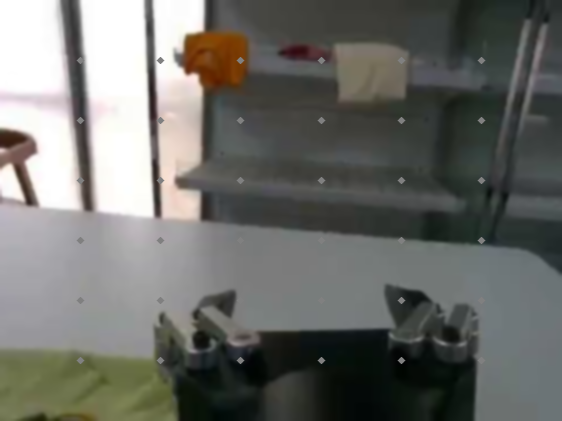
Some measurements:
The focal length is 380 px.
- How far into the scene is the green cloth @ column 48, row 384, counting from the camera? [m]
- 0.30 m
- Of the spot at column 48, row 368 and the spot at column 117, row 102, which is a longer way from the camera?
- the spot at column 117, row 102
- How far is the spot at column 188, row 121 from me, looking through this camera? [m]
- 1.75 m
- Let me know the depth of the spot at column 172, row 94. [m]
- 1.74 m
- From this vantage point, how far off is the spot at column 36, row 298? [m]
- 0.41 m
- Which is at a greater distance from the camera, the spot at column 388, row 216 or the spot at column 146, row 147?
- the spot at column 146, row 147
